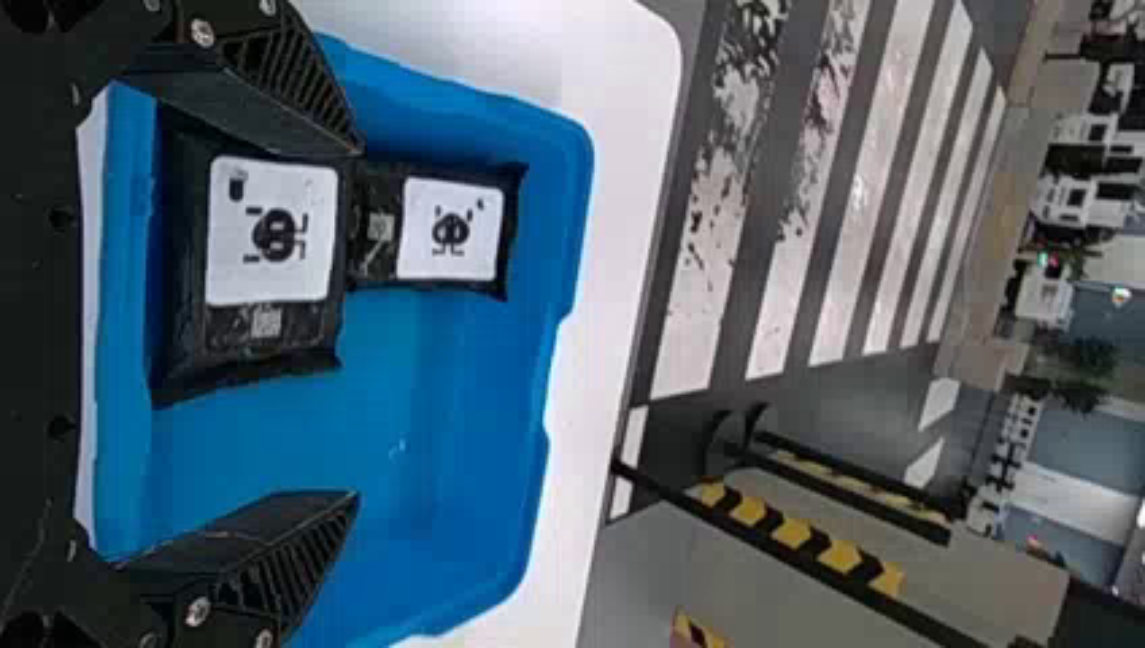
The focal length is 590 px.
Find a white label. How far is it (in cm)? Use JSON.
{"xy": [271, 230], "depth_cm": 26.0}
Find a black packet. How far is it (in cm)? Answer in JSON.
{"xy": [233, 344], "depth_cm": 26.8}
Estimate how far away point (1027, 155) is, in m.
6.02
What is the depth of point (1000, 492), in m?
10.21
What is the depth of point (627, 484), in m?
2.08
